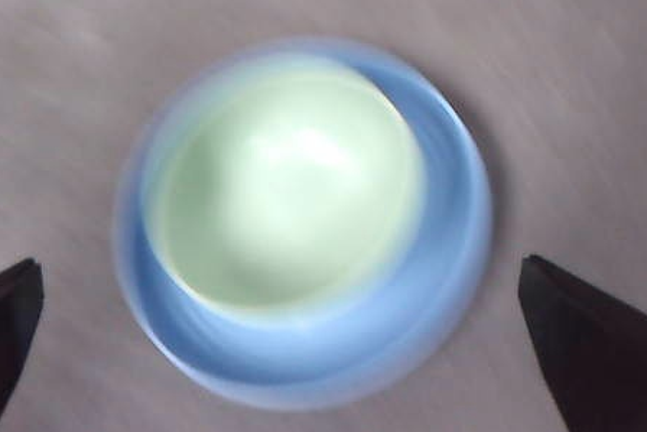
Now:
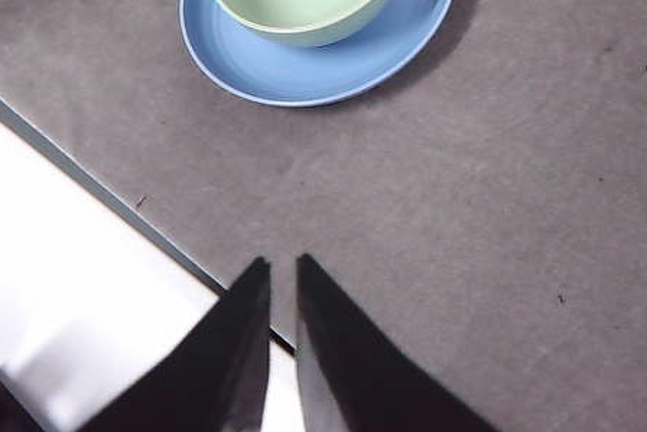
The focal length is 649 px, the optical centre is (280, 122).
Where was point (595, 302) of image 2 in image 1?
out of view
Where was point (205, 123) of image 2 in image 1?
hidden
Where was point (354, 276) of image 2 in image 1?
out of view
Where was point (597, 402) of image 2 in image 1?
out of view
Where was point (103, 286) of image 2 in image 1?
out of view
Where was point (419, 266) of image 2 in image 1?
out of view
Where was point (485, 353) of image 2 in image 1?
out of view
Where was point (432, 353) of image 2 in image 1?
out of view
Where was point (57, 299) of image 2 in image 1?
out of view
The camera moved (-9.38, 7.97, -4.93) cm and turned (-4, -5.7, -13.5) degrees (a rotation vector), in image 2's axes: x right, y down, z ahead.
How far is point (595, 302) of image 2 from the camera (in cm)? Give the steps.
Same point in image 1: out of view, so can't triangulate
Depth ≈ 34.4 cm
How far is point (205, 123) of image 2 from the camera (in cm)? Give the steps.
Same point in image 1: hidden, so can't triangulate
Depth ≈ 46.4 cm
